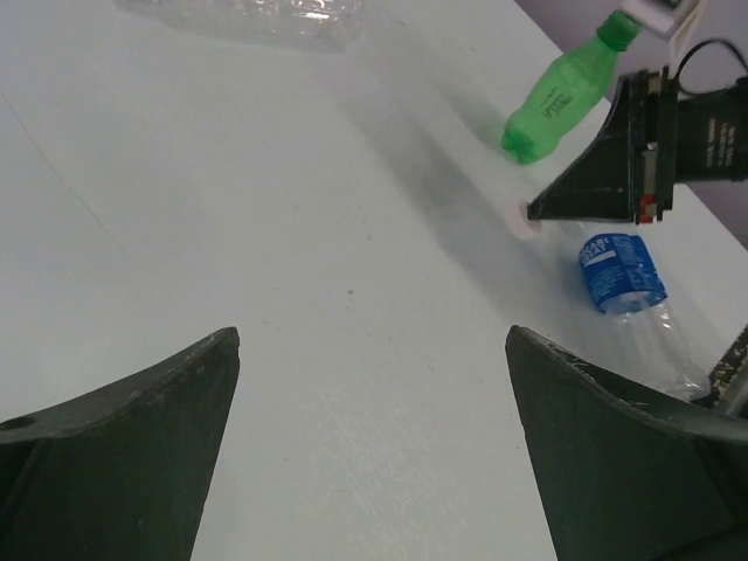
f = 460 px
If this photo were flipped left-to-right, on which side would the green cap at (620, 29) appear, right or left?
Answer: Left
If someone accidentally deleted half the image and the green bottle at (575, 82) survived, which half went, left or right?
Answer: Left
